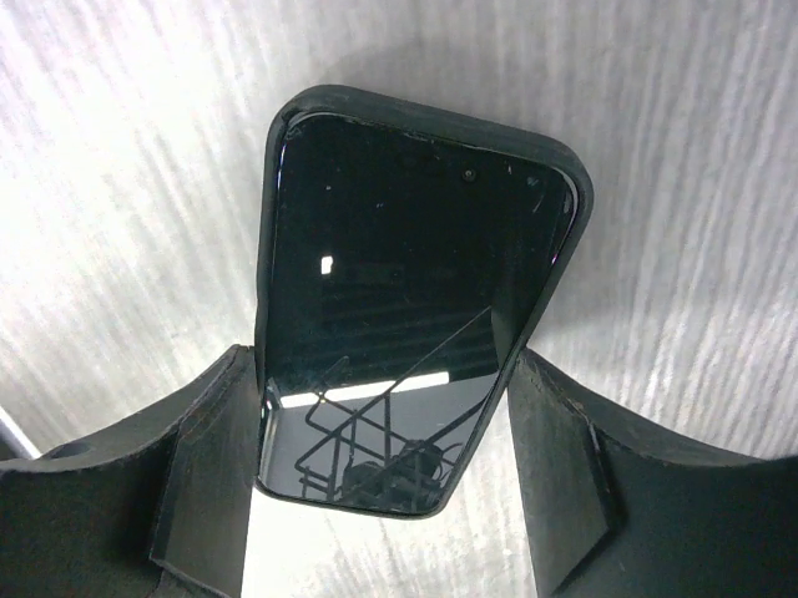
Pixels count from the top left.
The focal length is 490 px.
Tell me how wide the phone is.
About 7.2cm.

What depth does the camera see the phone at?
11.3cm from the camera.

